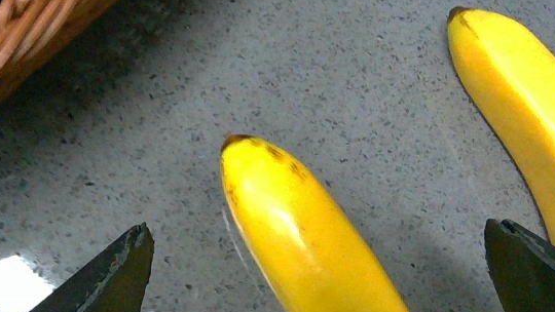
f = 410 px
* **fingertip aim correction toward the banana at x=326, y=277:** 1.0 centimetres right / 3.7 centimetres down.
* **the apple basket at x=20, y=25 offset from fingertips:** 8.8 centimetres left / 3.8 centimetres up / 5.3 centimetres forward.
* **fingertips to the banana at x=326, y=277 along approach axis:** 2.0 centimetres.
